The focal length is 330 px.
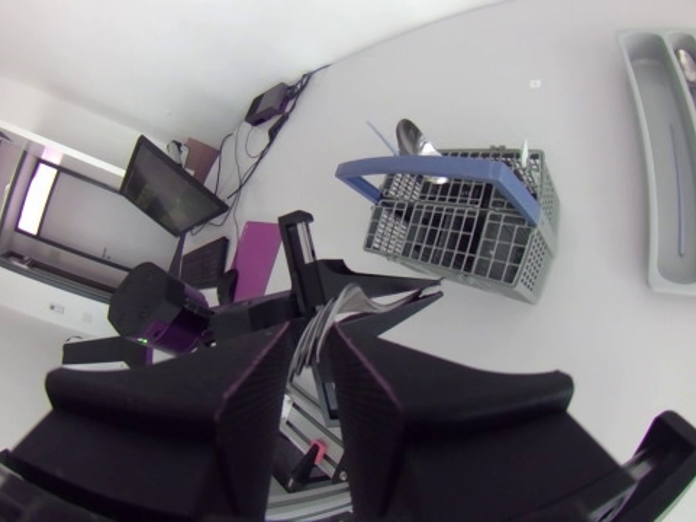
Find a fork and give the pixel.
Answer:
[350,303]

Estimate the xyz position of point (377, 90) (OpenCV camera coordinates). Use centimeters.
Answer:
(8.0, -40.9, 72.1)

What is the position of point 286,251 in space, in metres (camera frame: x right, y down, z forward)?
(-0.044, -0.007, 0.236)

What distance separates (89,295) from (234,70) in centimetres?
231.9

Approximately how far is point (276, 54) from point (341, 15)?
13.46 inches

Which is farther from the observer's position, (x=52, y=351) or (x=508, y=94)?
(x=52, y=351)

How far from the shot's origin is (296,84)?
3.385 ft

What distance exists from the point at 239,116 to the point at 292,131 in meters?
0.783

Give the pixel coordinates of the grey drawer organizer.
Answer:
(676, 173)

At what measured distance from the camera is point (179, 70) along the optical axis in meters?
1.162

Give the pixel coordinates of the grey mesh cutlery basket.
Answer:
[461, 219]

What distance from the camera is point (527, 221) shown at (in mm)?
279

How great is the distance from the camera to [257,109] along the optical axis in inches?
45.03

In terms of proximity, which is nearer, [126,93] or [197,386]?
[197,386]

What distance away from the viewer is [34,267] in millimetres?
2929

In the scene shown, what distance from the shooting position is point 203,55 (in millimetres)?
1025

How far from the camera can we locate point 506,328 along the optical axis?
38.5cm

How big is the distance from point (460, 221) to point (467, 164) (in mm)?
112

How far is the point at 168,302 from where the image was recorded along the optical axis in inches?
7.21

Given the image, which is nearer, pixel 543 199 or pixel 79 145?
pixel 543 199
